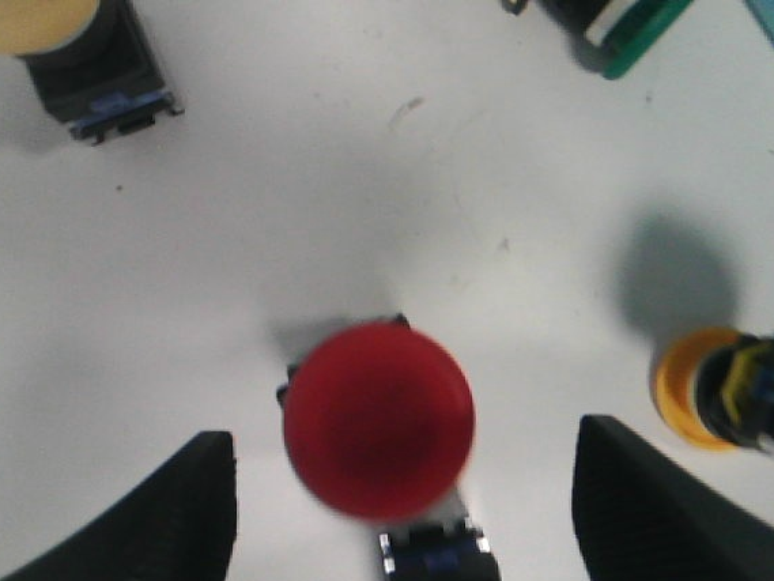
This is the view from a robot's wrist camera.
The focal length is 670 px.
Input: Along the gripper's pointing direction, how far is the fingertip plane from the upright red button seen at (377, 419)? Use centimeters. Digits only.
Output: 2.2
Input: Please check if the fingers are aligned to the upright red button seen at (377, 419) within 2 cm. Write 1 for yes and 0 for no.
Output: 1
